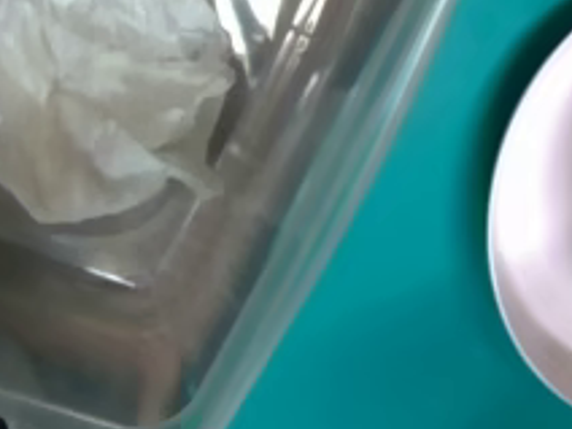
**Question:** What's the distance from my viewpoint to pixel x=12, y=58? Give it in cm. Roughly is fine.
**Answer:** ~26 centimeters

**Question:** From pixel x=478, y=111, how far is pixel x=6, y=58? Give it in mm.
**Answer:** ~160 millimeters

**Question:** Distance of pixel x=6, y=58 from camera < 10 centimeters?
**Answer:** nope

